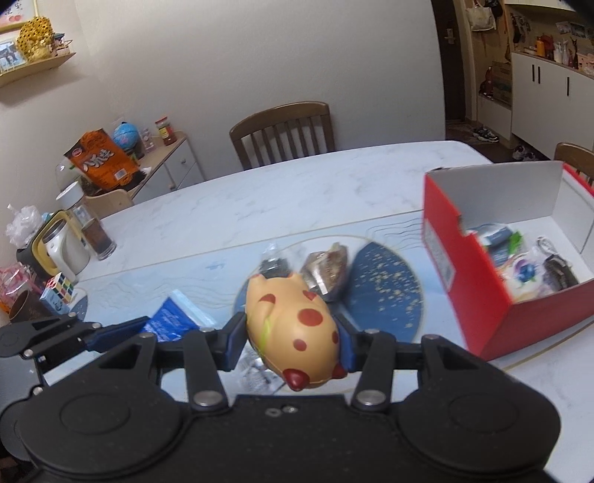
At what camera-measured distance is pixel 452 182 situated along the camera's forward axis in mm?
308

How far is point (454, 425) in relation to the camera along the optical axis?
42 millimetres

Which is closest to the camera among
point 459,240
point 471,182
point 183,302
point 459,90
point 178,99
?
point 183,302

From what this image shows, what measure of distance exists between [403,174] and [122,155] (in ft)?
2.62

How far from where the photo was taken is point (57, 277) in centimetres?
47.8

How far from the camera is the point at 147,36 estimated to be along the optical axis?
33.23 inches

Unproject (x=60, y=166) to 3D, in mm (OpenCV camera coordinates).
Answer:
(-821, -310, 694)

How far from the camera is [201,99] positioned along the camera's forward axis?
3.597 feet

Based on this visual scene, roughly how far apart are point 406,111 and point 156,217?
118.3 cm

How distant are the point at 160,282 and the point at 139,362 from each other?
0.43 metres

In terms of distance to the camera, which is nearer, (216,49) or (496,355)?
(496,355)

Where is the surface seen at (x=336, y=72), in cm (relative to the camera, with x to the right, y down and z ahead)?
(20.2, -79.8, 102.3)

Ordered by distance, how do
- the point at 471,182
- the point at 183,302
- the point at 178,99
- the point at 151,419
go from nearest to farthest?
the point at 151,419 → the point at 183,302 → the point at 471,182 → the point at 178,99

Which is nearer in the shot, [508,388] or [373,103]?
[508,388]

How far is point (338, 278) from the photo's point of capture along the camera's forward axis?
1.012 feet

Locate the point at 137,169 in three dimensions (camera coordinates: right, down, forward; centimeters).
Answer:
(-50.4, -27.7, 78.3)

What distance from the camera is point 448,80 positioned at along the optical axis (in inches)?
86.02

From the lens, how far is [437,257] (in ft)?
1.04

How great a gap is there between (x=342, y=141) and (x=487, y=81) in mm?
2161

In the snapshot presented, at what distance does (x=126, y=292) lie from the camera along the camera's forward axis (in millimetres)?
456

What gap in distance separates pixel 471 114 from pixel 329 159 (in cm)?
288.0

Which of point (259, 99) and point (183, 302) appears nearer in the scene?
point (183, 302)

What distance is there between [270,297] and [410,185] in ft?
1.47
